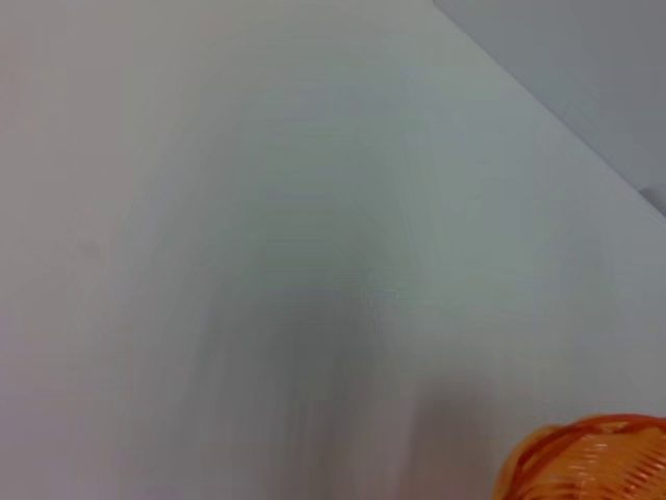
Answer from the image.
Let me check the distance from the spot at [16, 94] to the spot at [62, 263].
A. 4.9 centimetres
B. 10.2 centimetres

A

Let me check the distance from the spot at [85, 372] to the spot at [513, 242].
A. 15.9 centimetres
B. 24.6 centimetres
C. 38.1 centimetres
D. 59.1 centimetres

B

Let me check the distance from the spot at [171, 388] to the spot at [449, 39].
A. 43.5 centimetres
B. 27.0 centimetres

B

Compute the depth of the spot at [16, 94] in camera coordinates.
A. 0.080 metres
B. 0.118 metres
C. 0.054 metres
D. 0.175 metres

D

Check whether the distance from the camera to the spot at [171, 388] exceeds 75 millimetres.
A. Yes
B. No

A

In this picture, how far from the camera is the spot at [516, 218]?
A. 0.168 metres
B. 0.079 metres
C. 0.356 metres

C

